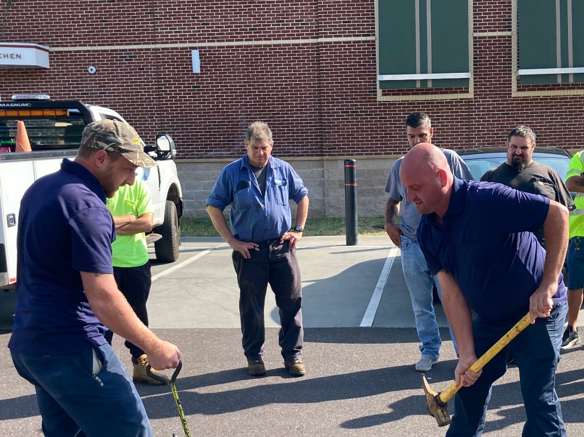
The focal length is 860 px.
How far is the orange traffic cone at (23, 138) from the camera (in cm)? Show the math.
Edges: (23, 121), (23, 152)
True size ≈ 31.8 cm
Apparent size = 152 − 121 = 31 px
Distance = focal length × true size ÷ apparent size = 860 × 31.8 ÷ 31 = 882.2 cm
